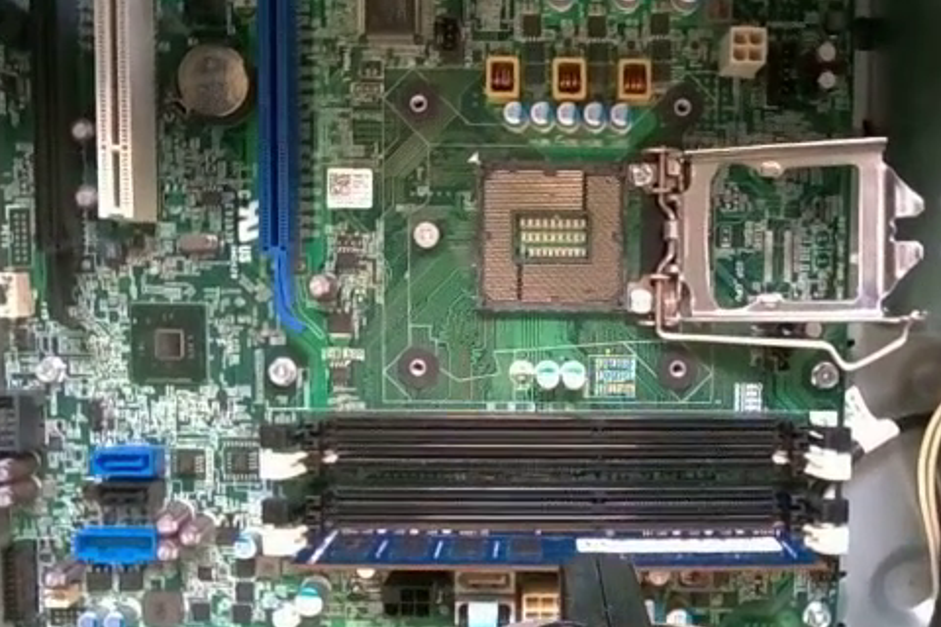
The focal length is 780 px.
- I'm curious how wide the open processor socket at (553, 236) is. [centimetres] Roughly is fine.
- 4 cm
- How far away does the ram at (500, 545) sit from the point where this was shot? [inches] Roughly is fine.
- 8 in
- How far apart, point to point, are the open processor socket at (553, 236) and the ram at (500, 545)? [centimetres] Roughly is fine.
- 9 cm
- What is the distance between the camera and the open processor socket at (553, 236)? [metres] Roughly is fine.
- 0.22 m
